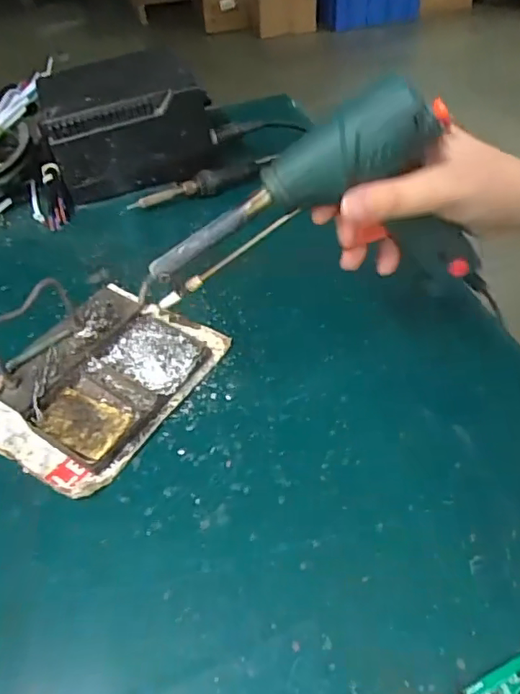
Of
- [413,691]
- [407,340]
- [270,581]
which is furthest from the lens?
[407,340]

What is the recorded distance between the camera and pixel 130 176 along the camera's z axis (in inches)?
20.53

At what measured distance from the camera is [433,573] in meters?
0.290

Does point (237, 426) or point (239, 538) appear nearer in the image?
point (239, 538)

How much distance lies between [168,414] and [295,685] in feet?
0.569

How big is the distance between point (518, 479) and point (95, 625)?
0.246 metres

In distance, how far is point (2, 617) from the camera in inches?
11.35

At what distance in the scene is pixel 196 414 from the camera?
14.40 inches

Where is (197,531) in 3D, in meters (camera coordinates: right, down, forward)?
(-0.034, 0.104, 0.315)

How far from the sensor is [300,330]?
0.415 metres

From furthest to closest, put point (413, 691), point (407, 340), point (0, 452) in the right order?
1. point (407, 340)
2. point (0, 452)
3. point (413, 691)

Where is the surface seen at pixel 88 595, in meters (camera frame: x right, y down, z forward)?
(-0.088, 0.128, 0.293)

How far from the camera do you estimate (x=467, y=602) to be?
0.278m

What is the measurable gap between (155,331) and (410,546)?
0.742ft

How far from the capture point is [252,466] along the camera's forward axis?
0.340 meters

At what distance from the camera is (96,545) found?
1.020 ft

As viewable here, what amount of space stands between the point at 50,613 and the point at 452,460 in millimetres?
236

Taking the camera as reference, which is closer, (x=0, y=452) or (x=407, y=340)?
(x=0, y=452)

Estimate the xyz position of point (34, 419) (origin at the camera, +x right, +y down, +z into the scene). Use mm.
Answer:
(-139, 44, 350)

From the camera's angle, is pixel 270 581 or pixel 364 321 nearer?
pixel 270 581

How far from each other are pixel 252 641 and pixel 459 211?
0.815 feet

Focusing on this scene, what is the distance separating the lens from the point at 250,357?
1.303 feet

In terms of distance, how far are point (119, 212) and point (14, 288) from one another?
4.43 inches
